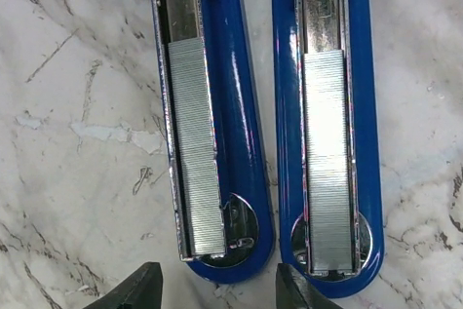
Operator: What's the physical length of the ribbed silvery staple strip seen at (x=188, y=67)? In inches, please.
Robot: roughly 2.8 inches
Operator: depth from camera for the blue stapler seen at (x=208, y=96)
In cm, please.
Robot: roughly 13.5 centimetres
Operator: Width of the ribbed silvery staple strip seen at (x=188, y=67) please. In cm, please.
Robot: roughly 1.3 centimetres
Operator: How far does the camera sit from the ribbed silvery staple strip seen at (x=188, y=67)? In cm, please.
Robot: roughly 13.6 centimetres
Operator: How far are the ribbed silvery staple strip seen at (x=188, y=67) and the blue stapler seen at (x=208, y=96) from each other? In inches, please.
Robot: roughly 0.5 inches
